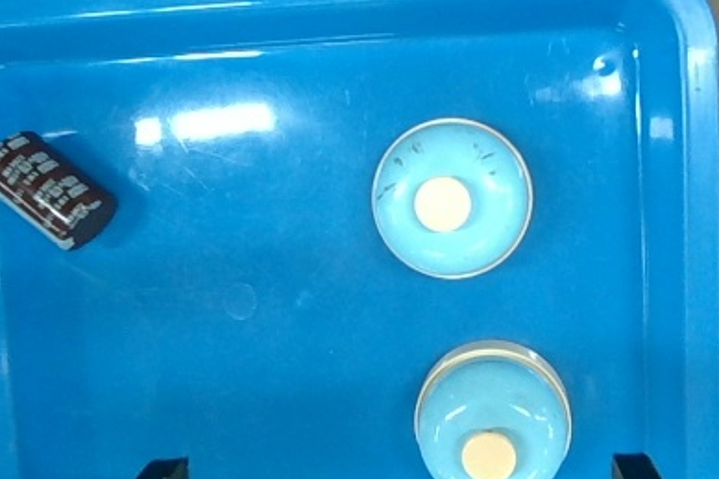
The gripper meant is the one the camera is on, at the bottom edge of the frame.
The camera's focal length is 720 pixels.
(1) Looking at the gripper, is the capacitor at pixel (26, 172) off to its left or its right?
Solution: That's left.
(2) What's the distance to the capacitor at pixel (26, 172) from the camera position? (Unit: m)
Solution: 0.288 m or so.
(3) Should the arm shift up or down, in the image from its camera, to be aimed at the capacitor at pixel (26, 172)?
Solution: Go up.
